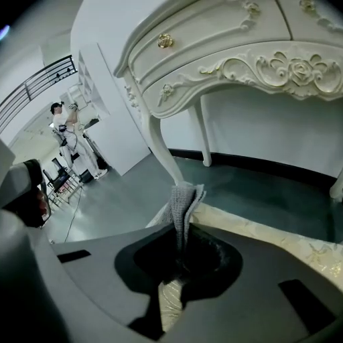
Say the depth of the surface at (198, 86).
approx. 16.0 centimeters

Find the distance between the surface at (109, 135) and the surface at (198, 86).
approx. 134.3 centimeters

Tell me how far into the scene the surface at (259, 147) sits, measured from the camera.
approx. 47.2 centimeters

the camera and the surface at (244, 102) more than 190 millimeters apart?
yes

